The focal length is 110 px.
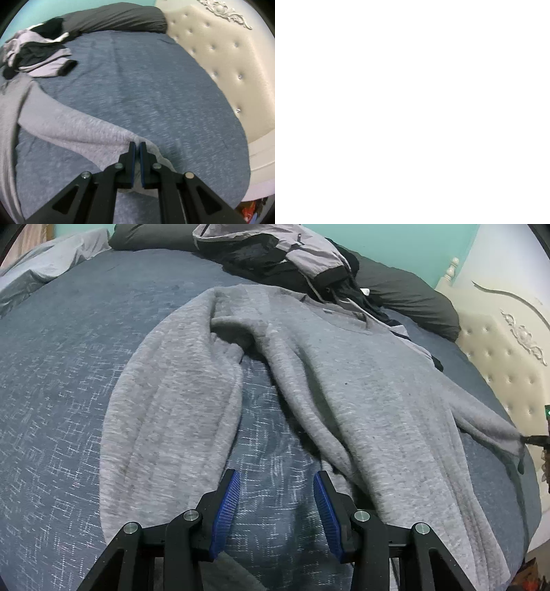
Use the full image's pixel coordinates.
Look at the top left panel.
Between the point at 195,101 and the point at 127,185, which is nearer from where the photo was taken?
the point at 127,185

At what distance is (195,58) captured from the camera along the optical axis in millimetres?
444

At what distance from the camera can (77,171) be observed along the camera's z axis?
17.9cm

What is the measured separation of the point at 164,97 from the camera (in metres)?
0.299

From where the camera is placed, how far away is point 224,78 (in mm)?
320

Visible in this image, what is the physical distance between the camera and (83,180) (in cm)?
6.0

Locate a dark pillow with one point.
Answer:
[111, 19]

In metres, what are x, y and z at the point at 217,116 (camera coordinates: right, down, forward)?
(0.273, -0.011, 0.288)

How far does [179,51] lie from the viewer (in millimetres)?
448

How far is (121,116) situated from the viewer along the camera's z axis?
25.4 cm

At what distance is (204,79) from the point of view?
0.368 m

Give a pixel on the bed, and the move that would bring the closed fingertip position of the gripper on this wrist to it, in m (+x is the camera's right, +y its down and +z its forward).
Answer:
(155, 86), offset (0.054, -0.137, 0.185)

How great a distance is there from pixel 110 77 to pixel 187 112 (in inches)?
10.15

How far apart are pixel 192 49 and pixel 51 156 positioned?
0.742 meters

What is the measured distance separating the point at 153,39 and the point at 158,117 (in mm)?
497

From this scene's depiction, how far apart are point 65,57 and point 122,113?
1.114 ft

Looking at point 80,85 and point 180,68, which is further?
point 180,68

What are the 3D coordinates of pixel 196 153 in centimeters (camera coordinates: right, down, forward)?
(15.0, 8.6, 23.0)

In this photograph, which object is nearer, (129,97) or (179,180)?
(179,180)

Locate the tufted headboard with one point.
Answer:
(223, 60)
